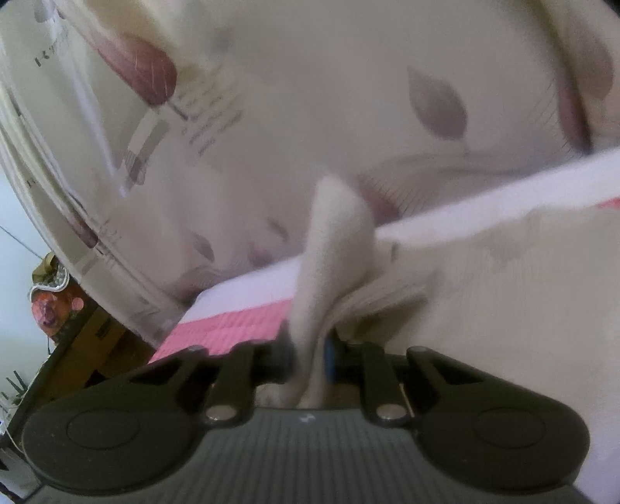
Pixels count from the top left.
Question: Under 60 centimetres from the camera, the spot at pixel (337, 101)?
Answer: yes

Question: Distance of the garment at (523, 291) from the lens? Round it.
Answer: Approximately 16 centimetres.

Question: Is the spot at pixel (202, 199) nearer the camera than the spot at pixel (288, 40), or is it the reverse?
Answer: Looks like the spot at pixel (288, 40).

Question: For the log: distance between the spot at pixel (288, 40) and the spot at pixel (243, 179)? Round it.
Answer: Looks like 20 centimetres.

